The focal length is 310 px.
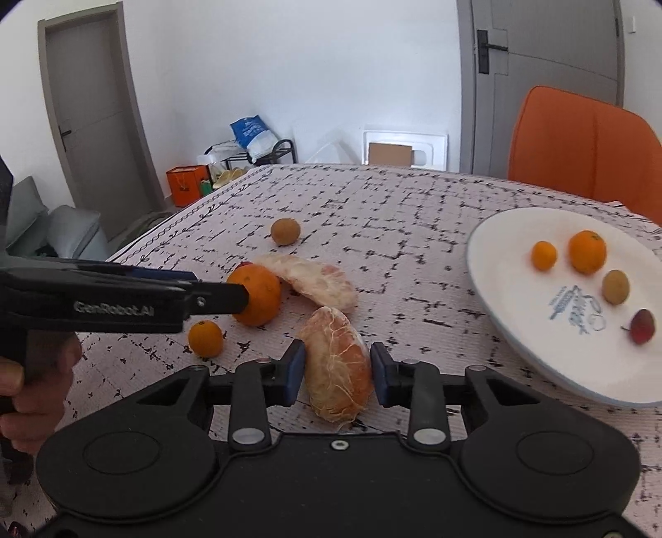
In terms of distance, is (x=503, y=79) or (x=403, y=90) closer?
(x=503, y=79)

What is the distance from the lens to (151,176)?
2211 millimetres

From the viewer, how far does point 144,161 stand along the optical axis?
2.120 meters

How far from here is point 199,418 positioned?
0.230ft

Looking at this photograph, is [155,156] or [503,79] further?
[155,156]

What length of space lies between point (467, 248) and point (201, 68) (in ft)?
7.747

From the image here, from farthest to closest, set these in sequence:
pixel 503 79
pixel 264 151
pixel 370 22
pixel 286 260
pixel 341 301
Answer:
pixel 264 151 → pixel 370 22 → pixel 503 79 → pixel 286 260 → pixel 341 301

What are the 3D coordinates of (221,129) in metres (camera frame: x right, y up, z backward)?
(-0.859, 1.045, -1.960)

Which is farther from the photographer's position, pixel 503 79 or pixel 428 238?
pixel 503 79

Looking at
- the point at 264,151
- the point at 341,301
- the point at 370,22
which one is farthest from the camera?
the point at 264,151

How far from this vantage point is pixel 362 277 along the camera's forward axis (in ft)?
0.791

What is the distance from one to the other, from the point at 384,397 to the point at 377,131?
5.538 feet

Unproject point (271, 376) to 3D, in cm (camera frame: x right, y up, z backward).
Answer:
(-2.2, -3.3, -9.4)

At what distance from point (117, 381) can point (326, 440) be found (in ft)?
0.661

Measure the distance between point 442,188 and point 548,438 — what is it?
0.368m

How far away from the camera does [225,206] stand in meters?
0.395

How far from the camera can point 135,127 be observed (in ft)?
6.330

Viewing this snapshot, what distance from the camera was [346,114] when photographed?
158.5 centimetres

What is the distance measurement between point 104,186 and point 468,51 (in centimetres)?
271.3

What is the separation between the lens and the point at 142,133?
202.1cm

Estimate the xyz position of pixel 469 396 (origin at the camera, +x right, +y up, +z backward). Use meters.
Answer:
(0.038, -0.036, -0.080)

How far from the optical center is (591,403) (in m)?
0.125

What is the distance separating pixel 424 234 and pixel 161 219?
2.548 m
